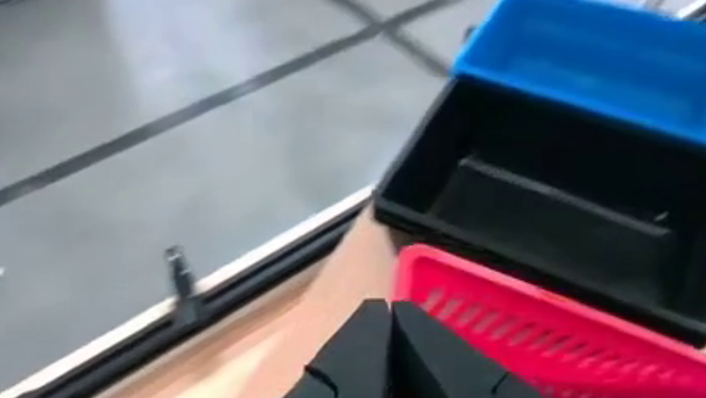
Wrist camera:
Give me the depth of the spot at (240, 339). 17.7 inches or so.
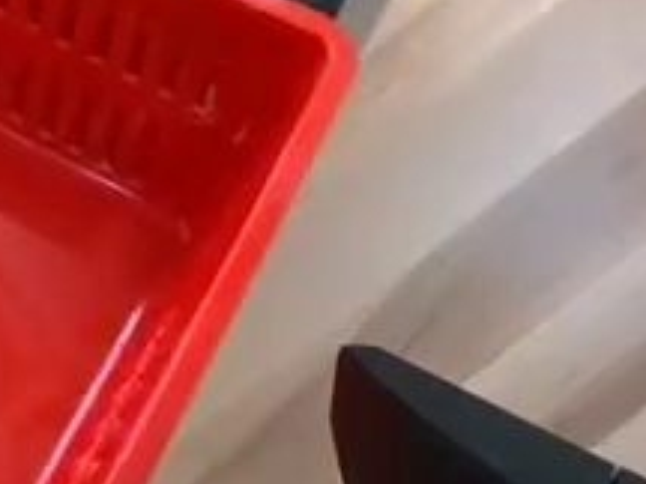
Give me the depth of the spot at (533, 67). 15.8 inches or so.
